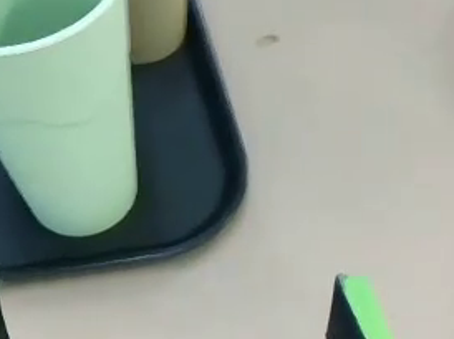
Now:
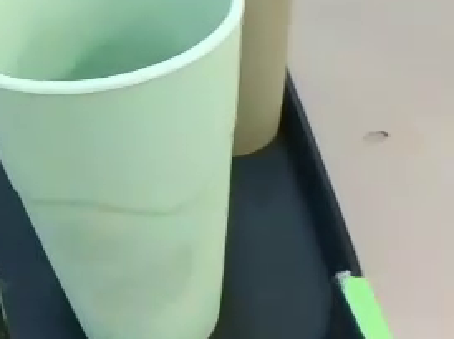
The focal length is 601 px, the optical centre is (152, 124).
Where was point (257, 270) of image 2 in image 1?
[165, 156]
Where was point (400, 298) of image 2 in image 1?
[281, 175]
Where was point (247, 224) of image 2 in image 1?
[157, 118]
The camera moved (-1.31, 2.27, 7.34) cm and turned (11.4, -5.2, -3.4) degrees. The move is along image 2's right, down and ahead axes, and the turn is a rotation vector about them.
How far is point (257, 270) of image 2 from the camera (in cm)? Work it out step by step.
Match in image 1: (165, 156)
Lens distortion: too large to triangulate
Depth by eye: about 28.1 cm
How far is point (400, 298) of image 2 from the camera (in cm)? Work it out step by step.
Match in image 1: (281, 175)
Lens distortion: too large to triangulate
Depth by eye: about 26.3 cm
